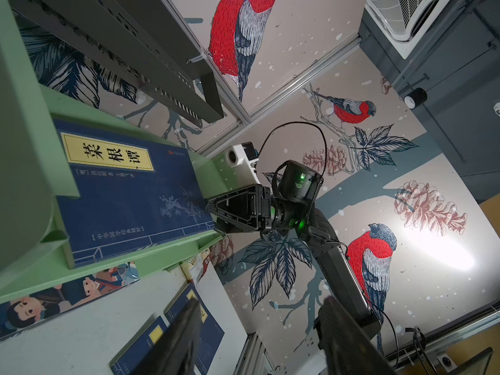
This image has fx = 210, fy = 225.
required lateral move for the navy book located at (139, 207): Left
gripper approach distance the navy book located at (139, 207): 13 centimeters
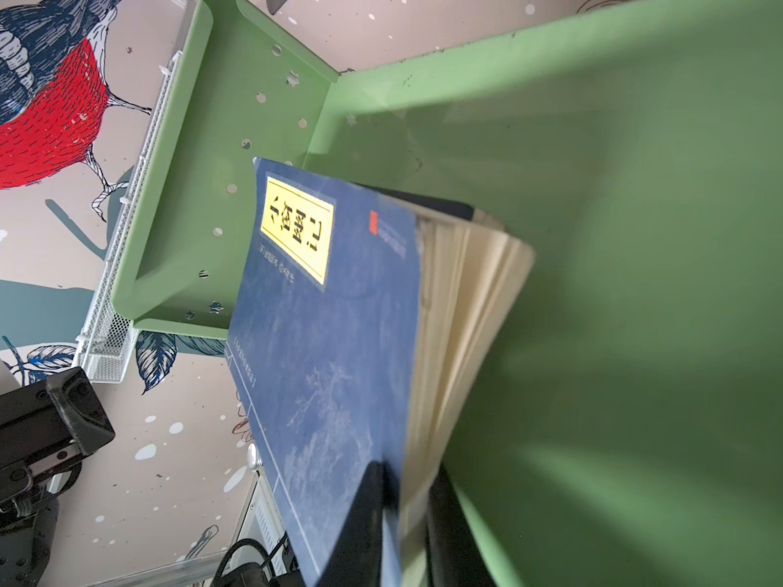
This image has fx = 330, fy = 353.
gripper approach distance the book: 3 centimeters
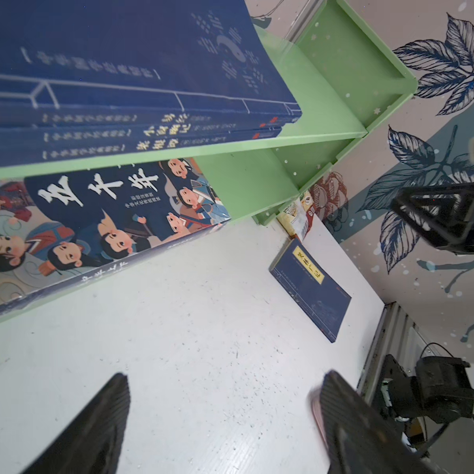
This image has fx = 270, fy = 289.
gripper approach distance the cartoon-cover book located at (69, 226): 14 centimeters
